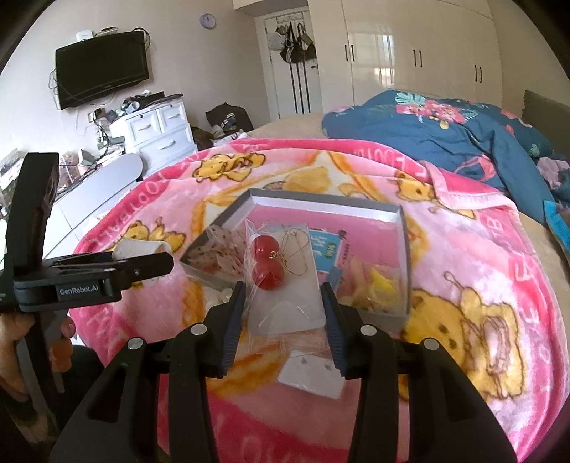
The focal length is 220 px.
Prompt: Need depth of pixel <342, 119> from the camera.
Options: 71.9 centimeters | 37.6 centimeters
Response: 71.9 centimeters

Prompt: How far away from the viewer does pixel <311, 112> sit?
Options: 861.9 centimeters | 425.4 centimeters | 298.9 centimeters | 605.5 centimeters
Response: 298.9 centimeters

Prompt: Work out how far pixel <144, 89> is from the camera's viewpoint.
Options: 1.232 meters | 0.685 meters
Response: 1.232 meters

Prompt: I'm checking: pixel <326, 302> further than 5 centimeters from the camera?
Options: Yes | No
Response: Yes

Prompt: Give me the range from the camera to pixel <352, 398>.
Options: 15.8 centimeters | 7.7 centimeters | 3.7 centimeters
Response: 15.8 centimeters

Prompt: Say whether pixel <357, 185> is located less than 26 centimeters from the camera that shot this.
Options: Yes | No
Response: No

